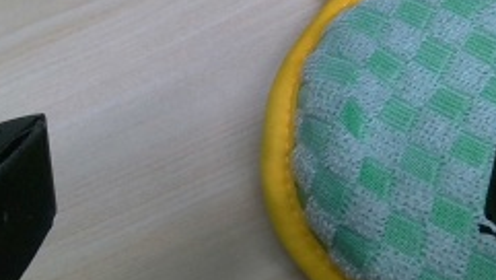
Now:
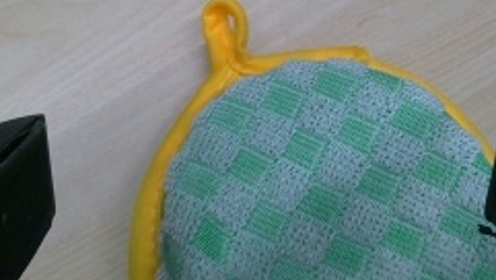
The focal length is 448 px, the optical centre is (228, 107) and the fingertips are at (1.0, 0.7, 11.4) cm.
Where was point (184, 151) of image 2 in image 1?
[321, 48]
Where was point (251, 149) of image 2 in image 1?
[385, 50]
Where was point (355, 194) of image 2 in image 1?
[479, 98]
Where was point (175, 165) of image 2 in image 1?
[315, 59]
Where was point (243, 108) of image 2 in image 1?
[377, 16]
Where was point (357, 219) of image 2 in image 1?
[481, 118]
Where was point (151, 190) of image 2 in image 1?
[285, 86]
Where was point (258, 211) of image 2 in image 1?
[390, 104]
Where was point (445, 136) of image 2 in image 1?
out of view
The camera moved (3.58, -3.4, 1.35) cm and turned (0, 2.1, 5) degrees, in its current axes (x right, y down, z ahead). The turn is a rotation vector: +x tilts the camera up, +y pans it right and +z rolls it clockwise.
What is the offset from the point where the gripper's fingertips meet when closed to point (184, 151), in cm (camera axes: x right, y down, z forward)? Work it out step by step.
In image 1: (321, 48)
Lens distortion: small
With the camera's turn undone = (321, 48) rotated by (0, -2.1, -5) degrees = (299, 41)
Disparity in x = 299 - 184 = 115 px
Pixels from centre = 299 - 228 = 71 px
Depth = (focal length * move right - pixels from centre * move ahead) / disparity = (448 * 3.58 - 71 * 1.35) / 115 = (1603.84 - 95.85) / 115 = 1507.99 / 115 = 13.1 cm
Right of the camera = (x - centre x) * depth / focal length = (184 - 228) * 13.1 / 448 = -1.3 cm
Down from the camera = (y - centre y) * depth / focal length = (151 - 107) * 13.1 / 448 = 1.3 cm
From the fingertips = (right, down, depth) - fingertips = (-1.3, 1.3, 13.1) - (1.0, 0.7, 11.4) = (-2.3, 0.6, 1.7) cm
Is that point where the fingertips would close? maybe
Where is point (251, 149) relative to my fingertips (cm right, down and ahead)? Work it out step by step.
In image 1: (385, 50)
Lens distortion: small
With the camera's turn undone = (385, 50) rotated by (0, -2.1, -5) degrees = (361, 38)
Disparity in y = 38 - 149 = -111 px
Pixels from centre = 38 - 107 = -69 px
Depth = (focal length * move down - pixels from centre * move ahead) / disparity = (448 * (-3.4) - (-69) * 1.35) / (-111) = (-1523.2 - (-93.15)) / (-111) = -1430.05 / (-111) = 12.9 cm
Right of the camera = (x - centre x) * depth / focal length = (251 - 228) * 12.9 / 448 = 0.7 cm
Down from the camera = (y - centre y) * depth / focal length = (149 - 107) * 12.9 / 448 = 1.2 cm
From the fingertips = (right, down, depth) - fingertips = (0.7, 1.2, 12.9) - (1.0, 0.7, 11.4) = (-0.3, 0.5, 1.5) cm
Is that point where the fingertips would close? maybe
